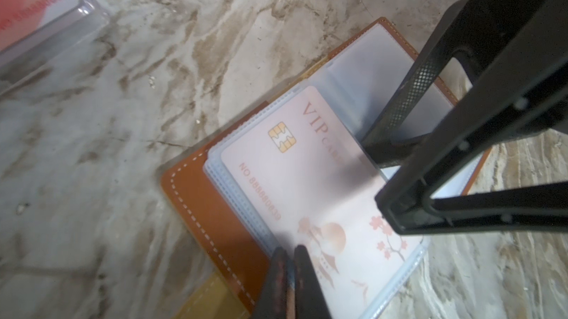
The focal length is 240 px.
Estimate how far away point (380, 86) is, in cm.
13.6
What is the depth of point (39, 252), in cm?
8.6
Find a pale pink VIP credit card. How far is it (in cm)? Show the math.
Pixel: (306, 176)
Opposite edges: (279, 241), (378, 171)
Span in the image = sqrt((378 - 279)^2 + (241 - 171)^2) = 121 px
Real span ≈ 5.4 cm
Distance = focal length * real span / span in the image = 240 * 5.4 / 121 = 10.7 cm
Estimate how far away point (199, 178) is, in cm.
10.1
